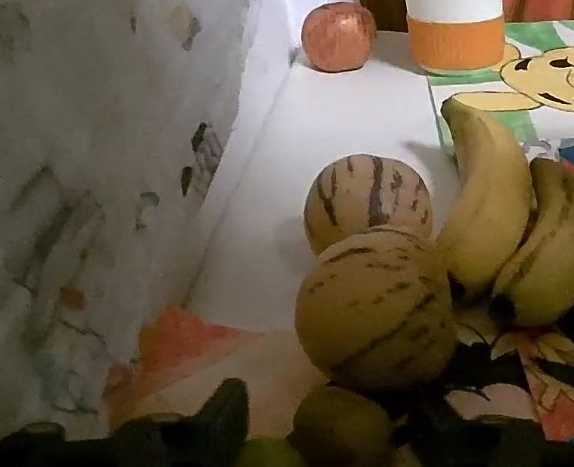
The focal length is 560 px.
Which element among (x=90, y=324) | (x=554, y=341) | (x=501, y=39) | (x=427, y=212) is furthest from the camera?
(x=501, y=39)

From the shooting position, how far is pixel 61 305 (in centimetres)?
11.4

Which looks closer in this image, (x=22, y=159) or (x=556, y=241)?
(x=22, y=159)

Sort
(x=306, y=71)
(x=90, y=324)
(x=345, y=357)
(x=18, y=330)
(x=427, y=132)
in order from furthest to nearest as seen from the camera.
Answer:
(x=306, y=71)
(x=427, y=132)
(x=345, y=357)
(x=90, y=324)
(x=18, y=330)

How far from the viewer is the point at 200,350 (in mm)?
198

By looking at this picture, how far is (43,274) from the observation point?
0.351 feet

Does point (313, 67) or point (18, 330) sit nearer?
point (18, 330)

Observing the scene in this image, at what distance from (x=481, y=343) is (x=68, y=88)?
0.156m

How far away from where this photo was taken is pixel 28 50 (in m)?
0.101

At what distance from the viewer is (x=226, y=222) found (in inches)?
11.16

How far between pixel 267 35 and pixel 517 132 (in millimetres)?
209

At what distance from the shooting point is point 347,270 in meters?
0.159

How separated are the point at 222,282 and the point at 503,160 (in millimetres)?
135

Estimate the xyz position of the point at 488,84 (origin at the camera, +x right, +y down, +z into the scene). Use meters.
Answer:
(0.151, -0.114, 0.393)

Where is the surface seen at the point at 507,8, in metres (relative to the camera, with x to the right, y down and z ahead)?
(0.296, -0.312, 0.678)

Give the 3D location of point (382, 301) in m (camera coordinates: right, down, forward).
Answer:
(0.026, 0.019, 0.151)

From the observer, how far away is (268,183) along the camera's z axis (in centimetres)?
31.3

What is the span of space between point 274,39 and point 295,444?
362 mm

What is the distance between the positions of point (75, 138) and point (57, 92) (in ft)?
0.042

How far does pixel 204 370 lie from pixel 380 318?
7.3cm

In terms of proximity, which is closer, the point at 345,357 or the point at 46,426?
the point at 46,426

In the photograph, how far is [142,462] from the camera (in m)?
0.083

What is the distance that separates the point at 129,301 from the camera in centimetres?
15.3
